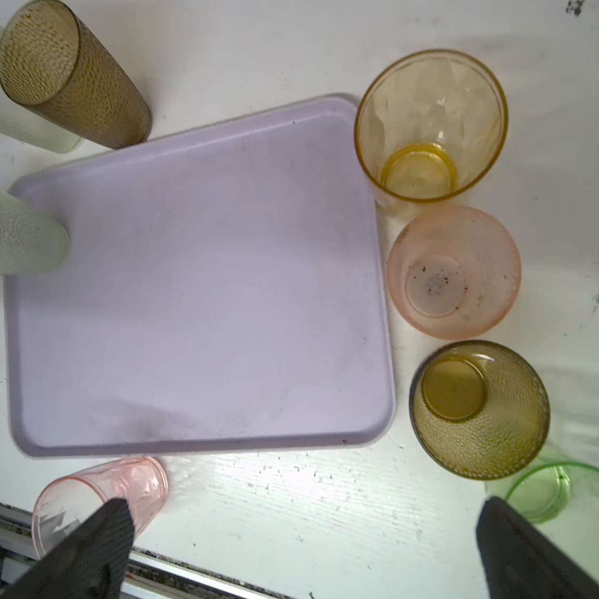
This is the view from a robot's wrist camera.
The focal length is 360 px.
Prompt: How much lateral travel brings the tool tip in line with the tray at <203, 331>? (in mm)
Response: left by 90 mm

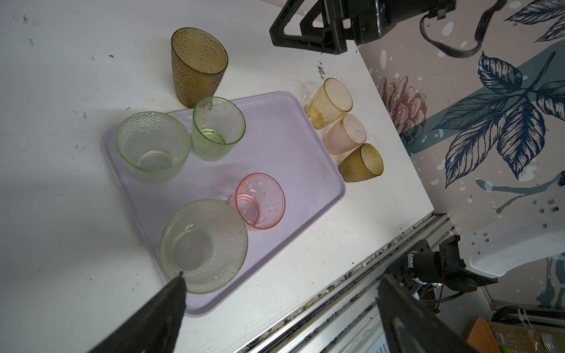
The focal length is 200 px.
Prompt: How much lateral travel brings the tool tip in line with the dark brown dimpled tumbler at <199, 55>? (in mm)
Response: left by 131 mm

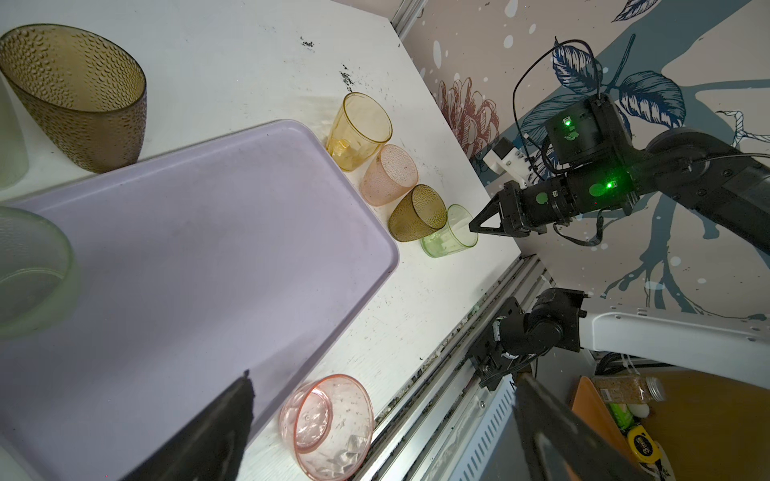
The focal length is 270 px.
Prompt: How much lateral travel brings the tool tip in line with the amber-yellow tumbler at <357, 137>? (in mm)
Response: left by 32 mm

